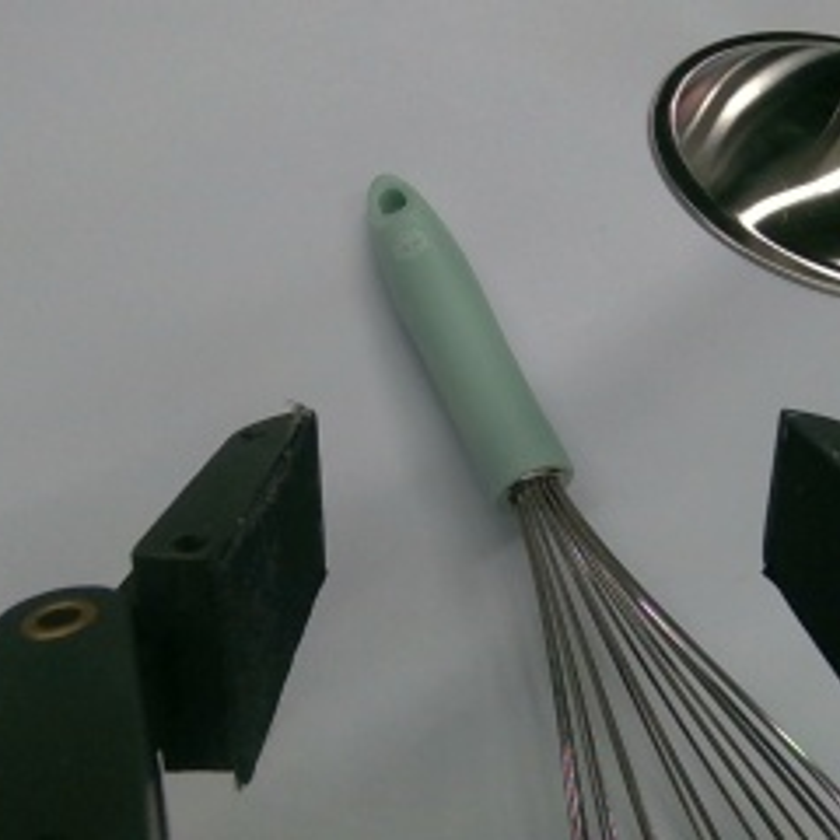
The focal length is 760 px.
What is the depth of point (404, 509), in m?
0.20
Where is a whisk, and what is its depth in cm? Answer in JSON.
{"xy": [684, 768], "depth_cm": 17.2}
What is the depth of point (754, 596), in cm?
19.6
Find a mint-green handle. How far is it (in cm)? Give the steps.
Location: (442, 306)
Edges: (422, 352), (491, 317)
Size in pixels = sqrt((491 - 422)^2 + (352 - 317)^2) = 77 px
Actual size ≈ 2.1 cm
Distance = focal length * actual size / size in pixels = 760 * 2.1 / 77 = 20.7 cm
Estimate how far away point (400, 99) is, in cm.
29.1
